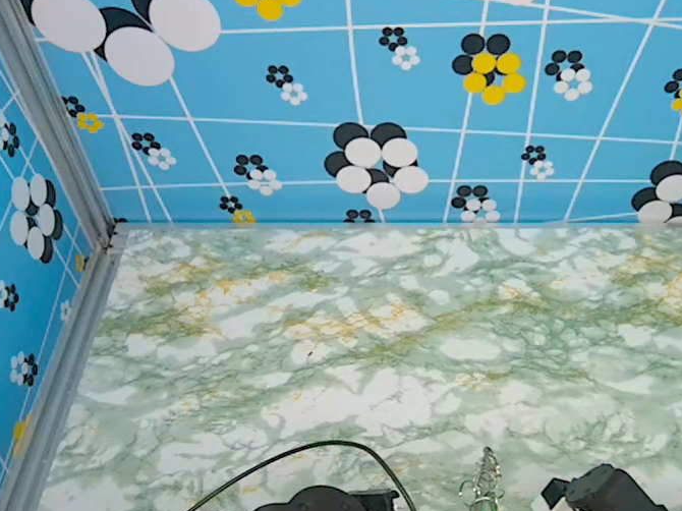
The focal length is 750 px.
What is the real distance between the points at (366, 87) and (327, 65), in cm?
6.6
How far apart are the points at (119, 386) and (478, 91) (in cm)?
65.7
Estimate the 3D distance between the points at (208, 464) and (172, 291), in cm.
30.5
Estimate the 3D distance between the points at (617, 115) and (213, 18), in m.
0.58
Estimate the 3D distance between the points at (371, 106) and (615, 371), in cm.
51.8
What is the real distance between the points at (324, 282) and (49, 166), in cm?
43.9
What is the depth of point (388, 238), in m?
1.21
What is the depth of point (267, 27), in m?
0.99
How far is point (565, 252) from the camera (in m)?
1.19
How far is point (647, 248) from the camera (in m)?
1.20
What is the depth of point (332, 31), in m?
1.00
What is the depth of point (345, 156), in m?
1.17
